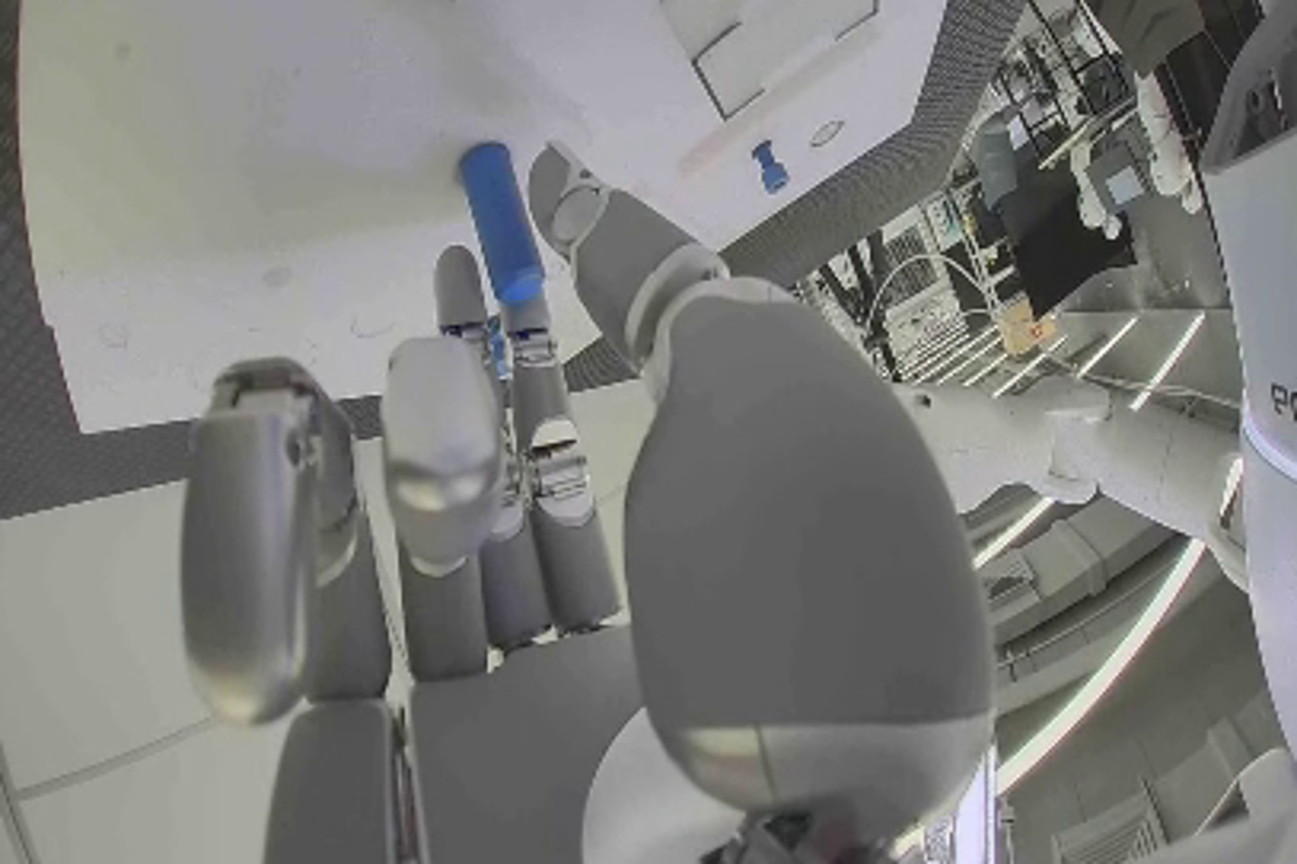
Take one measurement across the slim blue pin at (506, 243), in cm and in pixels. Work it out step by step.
Physical size ≈ 4.6 cm
Opposite edges: (478, 144), (525, 306)
Apparent size = √((525 − 478)² + (306 − 144)²) = 169 px
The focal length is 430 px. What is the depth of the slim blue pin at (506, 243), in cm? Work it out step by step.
Distance from the camera = focal length × physical size / apparent size = 430 × 4.6 / 169 = 11.7 cm
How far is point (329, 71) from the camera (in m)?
0.081
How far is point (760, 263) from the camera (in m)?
0.460
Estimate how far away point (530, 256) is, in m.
0.117
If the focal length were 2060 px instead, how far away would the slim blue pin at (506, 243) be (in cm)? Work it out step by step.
Distance from the camera = focal length × physical size / apparent size = 2060 × 4.6 / 169 = 56.1 cm
